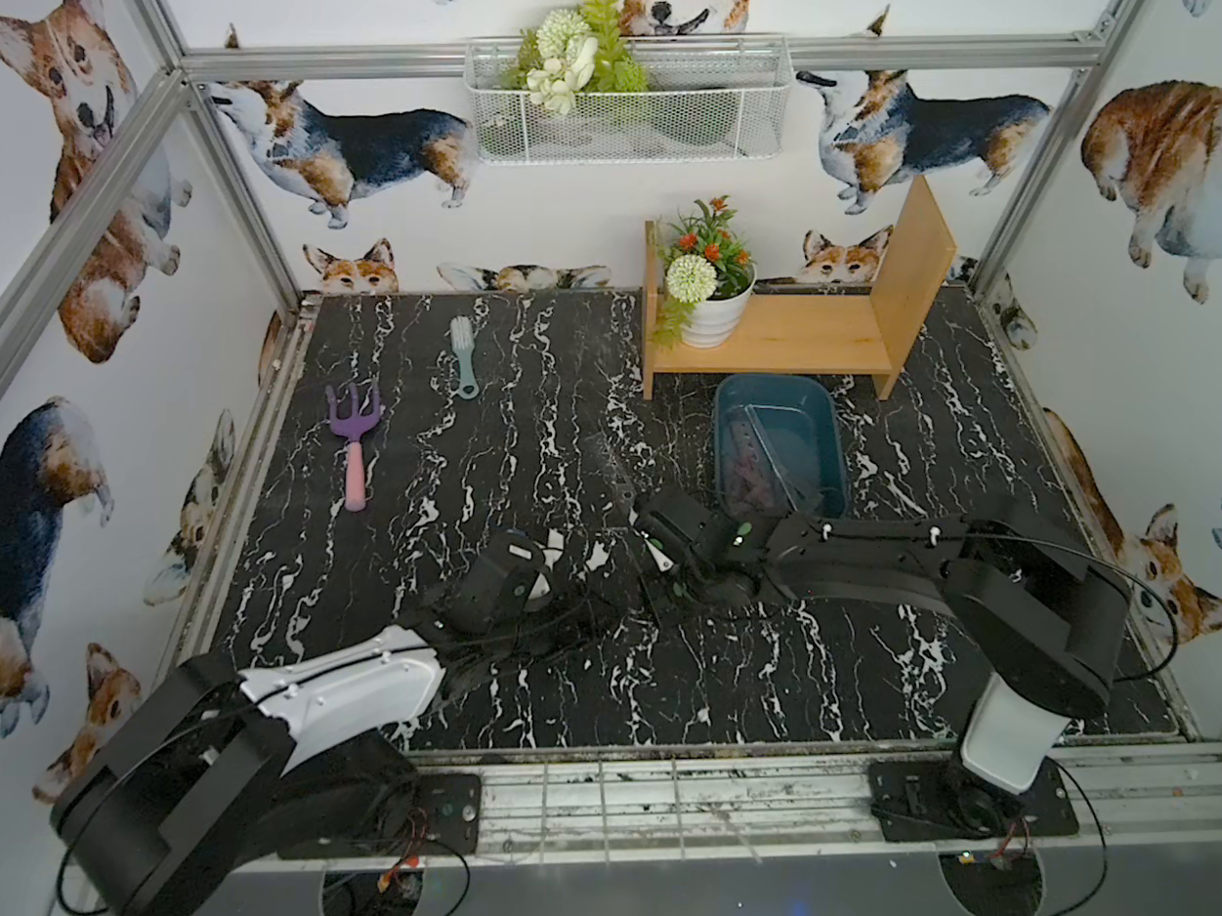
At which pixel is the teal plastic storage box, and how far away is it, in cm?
(779, 438), 105.6 cm
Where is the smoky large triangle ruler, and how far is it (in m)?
(762, 481), 0.998 m
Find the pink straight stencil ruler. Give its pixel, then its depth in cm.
(754, 484), 99.8 cm
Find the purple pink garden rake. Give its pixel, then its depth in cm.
(356, 482), 99.6 cm
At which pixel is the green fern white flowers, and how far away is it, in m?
(569, 54), 0.805 m
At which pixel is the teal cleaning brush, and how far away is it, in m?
(461, 324), 1.181 m
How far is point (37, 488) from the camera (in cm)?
70.6
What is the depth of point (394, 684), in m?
0.57
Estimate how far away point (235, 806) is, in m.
0.42
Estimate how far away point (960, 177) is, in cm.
111.0
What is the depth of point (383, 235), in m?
1.20
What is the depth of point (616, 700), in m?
0.83
